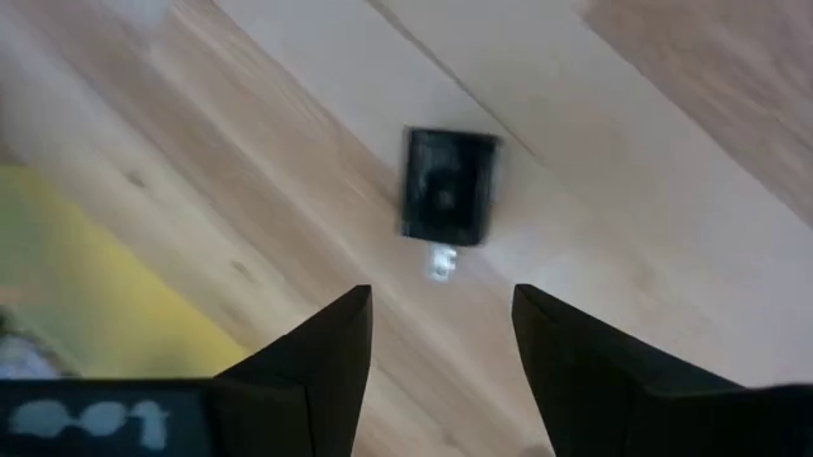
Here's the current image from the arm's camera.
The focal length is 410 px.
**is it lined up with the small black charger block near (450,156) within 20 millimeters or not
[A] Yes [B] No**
B

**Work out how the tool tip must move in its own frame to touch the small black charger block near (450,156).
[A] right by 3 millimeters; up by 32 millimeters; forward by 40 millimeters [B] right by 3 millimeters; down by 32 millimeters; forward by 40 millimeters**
A

